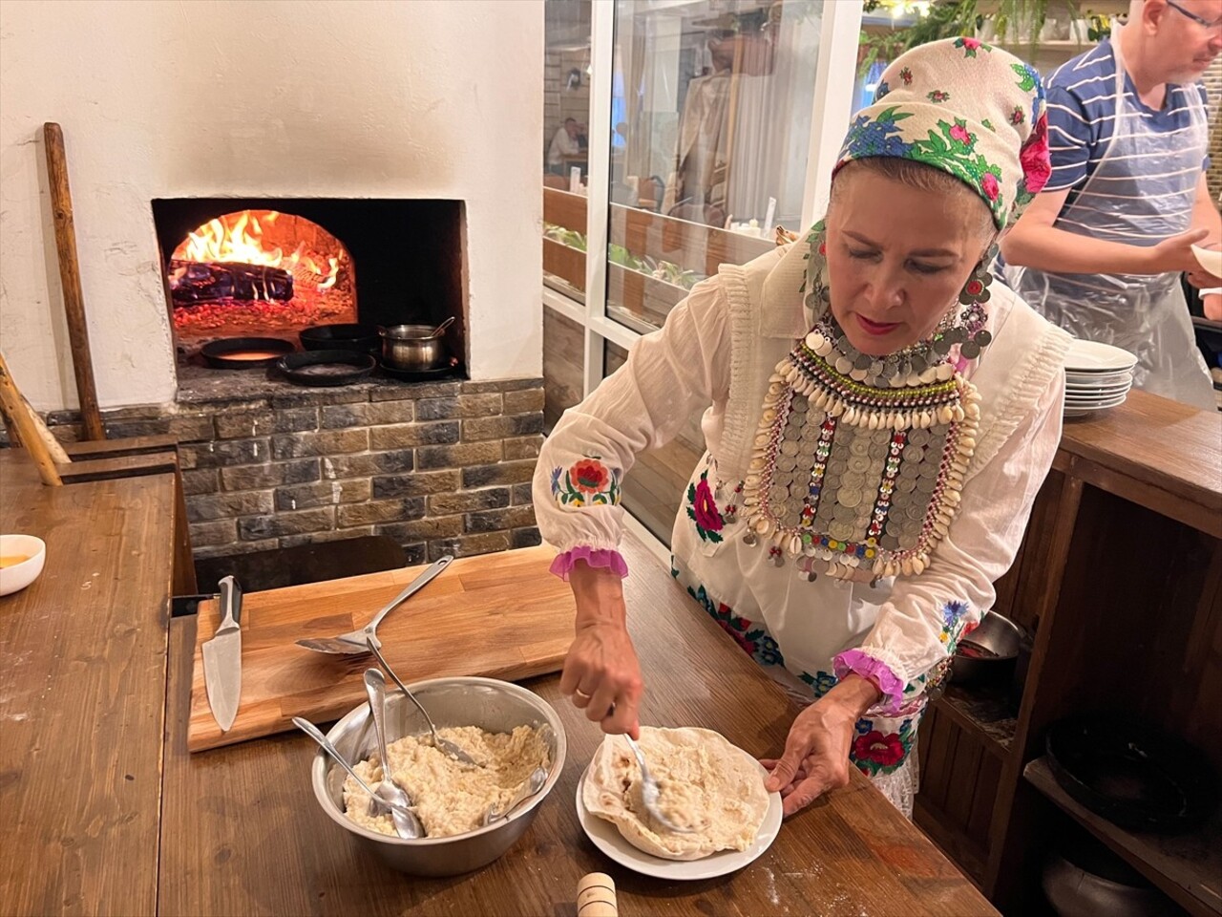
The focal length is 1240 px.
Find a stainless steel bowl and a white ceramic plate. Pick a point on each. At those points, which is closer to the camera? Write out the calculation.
Stainless steel bowl: pixel (443, 712), depth ~ 142.4 cm
White ceramic plate: pixel (677, 867), depth ~ 125.1 cm
Depths: 125.1 < 142.4
Closer to the camera: white ceramic plate
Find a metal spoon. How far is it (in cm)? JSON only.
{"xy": [388, 779], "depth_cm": 130.5}
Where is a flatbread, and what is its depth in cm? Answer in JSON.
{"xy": [684, 787], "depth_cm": 134.1}
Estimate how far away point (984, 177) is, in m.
1.35
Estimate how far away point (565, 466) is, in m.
1.60
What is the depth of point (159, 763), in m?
1.39
